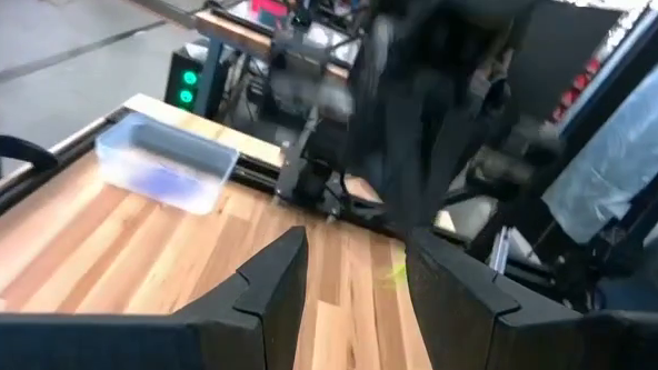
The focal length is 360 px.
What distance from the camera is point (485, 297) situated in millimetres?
66

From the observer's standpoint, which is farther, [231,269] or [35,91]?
[35,91]

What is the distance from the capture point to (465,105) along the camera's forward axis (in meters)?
0.206

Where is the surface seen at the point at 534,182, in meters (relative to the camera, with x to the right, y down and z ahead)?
(0.132, -0.001, 0.232)

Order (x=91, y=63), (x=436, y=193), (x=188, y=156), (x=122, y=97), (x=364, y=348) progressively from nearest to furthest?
(x=436, y=193), (x=364, y=348), (x=188, y=156), (x=122, y=97), (x=91, y=63)

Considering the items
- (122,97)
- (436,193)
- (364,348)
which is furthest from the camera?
(122,97)

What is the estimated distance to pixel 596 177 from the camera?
87.62 inches

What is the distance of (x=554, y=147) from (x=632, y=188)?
2361 millimetres

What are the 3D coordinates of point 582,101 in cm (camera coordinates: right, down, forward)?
(40.3, -13.2, 56.7)

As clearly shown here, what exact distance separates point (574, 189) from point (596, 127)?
2.128 m

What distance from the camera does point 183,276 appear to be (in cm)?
45.9

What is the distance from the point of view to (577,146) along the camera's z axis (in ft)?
1.926

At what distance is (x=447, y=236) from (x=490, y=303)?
73.3 cm

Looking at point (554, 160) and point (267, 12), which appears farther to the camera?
point (267, 12)

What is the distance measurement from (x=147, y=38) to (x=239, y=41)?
2.349 meters

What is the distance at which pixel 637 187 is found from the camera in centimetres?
196.9

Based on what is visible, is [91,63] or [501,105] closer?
[501,105]

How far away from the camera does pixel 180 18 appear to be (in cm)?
406.5

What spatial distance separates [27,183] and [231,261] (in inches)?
11.12

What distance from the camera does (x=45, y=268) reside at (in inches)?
15.62

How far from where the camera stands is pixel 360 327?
50.4cm

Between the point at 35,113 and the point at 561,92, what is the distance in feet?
12.132

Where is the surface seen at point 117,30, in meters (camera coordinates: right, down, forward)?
(-1.919, -1.400, 3.209)
